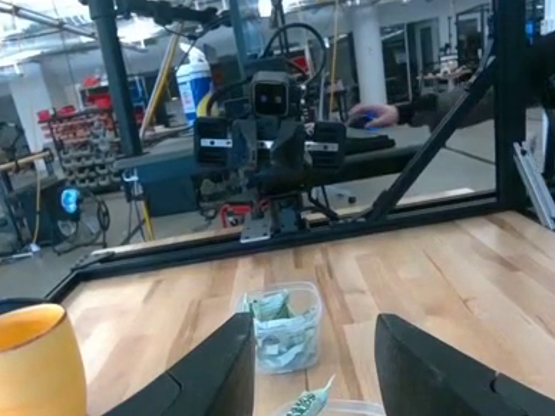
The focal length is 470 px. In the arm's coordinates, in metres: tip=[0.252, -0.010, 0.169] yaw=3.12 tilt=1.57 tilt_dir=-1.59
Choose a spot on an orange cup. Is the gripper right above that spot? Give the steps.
Orange cup: pixel (22, 383)
Where the gripper would land: below the image
Error right in the image ≈ -0.206 m
Error up in the image ≈ 0.172 m
Image right, in the arm's axes = (cos(yaw), sin(yaw)) = (cos(3.12), sin(3.12)) = (-1.000, 0.022)
Image up, in the arm's axes = (-sin(yaw), cos(yaw)) = (-0.022, -1.000)
Move = error right × image right + error up × image up = -0.206 × (-1.000, 0.022) + 0.172 × (-0.022, -1.000) = (0.202, -0.177) m
Target = tip + move = (0.252, -0.010) + (0.202, -0.177) = (0.454, -0.187) m
Length of the move = √(0.202² + (-0.177)²) = 0.269 m
Lined up (within 0.02 m)? 0.269 ≥ 0.02, so no
